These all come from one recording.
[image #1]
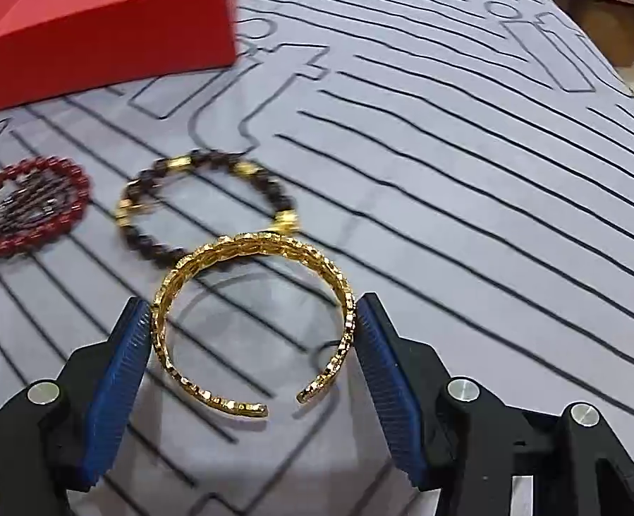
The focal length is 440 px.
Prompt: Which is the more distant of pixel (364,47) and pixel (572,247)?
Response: Pixel (364,47)

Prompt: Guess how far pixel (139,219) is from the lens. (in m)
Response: 0.166 metres

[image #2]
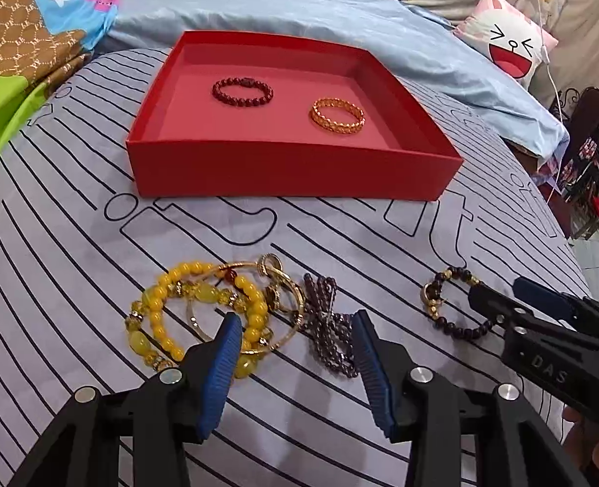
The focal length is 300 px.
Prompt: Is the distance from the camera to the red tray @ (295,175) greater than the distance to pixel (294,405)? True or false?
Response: True

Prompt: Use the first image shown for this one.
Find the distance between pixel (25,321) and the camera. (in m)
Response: 0.142 metres

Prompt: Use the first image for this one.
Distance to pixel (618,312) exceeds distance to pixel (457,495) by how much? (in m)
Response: 0.083 metres

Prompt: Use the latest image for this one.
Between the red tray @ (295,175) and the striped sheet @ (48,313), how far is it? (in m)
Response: 0.181 metres

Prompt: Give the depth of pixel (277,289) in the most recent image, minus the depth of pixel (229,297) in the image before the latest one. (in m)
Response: 0.025 metres

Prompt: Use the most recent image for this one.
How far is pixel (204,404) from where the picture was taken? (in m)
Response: 0.071 metres

